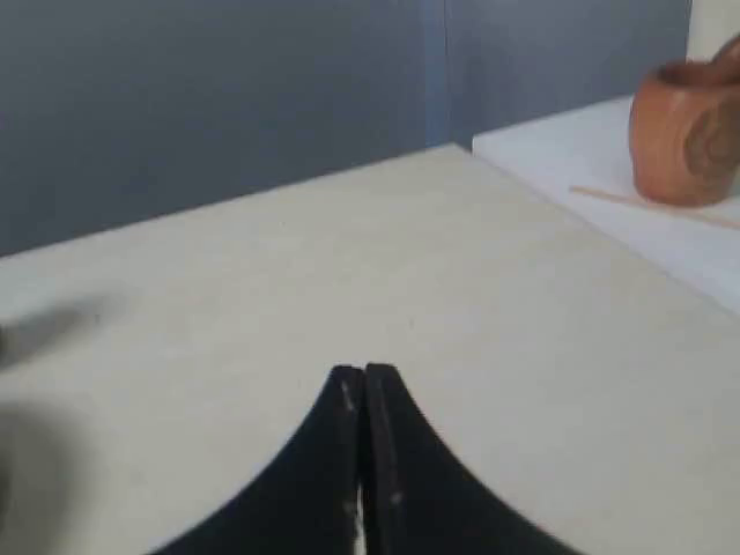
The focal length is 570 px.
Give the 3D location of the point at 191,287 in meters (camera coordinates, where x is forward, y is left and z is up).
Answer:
(0.506, 0.157, -0.030)

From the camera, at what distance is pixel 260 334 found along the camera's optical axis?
436 mm

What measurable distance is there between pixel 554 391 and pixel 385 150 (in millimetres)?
607

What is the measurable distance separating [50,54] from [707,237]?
2.387 ft

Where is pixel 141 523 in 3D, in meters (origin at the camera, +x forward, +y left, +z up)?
(0.312, 0.123, -0.147)

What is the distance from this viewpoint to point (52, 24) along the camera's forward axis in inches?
26.49

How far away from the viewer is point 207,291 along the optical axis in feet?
1.63

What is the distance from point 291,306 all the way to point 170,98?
1.419 feet

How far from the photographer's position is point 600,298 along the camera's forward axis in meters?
0.43

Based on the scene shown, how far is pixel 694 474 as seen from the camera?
298 mm

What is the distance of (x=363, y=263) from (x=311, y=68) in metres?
0.41

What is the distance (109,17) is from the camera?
690mm

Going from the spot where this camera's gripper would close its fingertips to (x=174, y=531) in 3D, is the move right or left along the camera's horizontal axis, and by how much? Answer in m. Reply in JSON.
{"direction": "left", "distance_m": 0.103}

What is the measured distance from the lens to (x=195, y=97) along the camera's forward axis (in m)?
0.77

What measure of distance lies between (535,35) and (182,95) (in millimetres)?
536

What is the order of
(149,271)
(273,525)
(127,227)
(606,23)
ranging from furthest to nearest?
(606,23), (127,227), (149,271), (273,525)

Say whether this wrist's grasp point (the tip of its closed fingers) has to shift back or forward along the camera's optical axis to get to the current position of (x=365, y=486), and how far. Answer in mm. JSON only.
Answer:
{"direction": "back", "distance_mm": 23}

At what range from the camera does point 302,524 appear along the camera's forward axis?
0.06 m

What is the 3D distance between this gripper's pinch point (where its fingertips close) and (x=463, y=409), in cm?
24.6

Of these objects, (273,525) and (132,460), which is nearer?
(273,525)

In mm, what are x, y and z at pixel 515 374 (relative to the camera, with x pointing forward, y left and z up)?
(371, -95, -78)

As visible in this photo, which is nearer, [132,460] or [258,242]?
[132,460]

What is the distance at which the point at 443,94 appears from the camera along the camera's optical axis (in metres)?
0.89

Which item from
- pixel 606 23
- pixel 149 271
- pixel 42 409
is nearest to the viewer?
pixel 42 409

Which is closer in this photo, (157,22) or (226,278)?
(226,278)

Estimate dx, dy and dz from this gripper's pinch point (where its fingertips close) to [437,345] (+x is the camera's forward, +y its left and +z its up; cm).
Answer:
(28.2, -5.0, -3.3)

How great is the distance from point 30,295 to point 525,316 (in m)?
0.44
